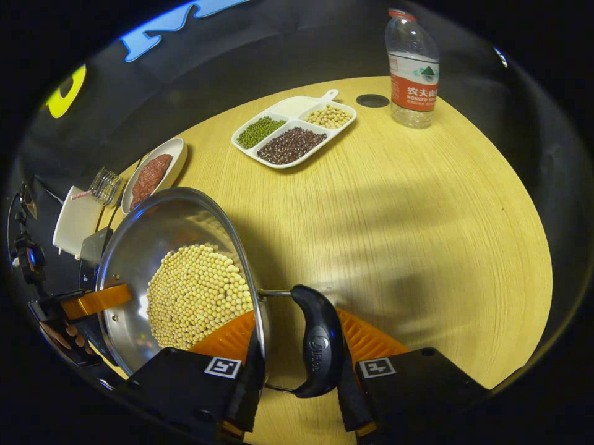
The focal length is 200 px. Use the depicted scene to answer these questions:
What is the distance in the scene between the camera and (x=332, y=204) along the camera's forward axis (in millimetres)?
180

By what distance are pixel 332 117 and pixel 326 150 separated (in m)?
0.065

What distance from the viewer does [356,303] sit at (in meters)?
0.134

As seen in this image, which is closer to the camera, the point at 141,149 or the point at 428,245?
the point at 428,245

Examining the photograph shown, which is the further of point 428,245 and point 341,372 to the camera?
point 428,245

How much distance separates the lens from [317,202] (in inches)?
7.30

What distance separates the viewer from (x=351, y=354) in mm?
71

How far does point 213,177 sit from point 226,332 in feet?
0.766

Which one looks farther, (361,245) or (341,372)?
(361,245)

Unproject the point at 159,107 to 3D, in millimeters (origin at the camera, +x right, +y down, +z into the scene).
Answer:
(-342, -328, 325)

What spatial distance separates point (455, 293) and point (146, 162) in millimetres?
577

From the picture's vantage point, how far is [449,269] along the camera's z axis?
0.395ft

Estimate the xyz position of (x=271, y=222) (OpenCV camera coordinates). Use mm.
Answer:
(-24, 0, 191)

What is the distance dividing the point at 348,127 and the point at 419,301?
0.235 meters

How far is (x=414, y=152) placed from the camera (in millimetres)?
178

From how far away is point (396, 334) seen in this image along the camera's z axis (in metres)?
0.112

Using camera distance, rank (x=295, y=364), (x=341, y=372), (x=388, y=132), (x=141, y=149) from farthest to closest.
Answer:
(x=141, y=149) → (x=388, y=132) → (x=295, y=364) → (x=341, y=372)

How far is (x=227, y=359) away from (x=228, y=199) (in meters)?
0.199

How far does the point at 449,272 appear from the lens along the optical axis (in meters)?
0.119

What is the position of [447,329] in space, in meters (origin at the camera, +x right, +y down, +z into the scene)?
(0.116, 0.093, 0.098)

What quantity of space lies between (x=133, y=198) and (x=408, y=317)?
0.480 meters

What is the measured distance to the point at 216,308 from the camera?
0.160 meters

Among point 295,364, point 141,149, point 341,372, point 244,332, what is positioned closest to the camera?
point 341,372
